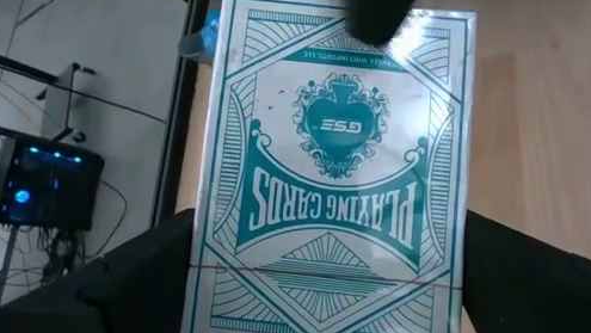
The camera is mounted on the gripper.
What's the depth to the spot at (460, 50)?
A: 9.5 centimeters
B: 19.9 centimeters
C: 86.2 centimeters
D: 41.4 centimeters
A

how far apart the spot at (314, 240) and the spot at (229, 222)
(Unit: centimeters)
2.1 centimeters

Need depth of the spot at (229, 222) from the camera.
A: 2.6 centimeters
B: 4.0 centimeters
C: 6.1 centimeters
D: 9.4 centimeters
D

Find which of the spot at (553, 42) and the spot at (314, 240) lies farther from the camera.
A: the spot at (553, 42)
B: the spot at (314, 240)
A

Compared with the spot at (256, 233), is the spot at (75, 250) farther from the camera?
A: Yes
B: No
A

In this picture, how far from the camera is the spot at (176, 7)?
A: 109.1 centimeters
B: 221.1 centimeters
B

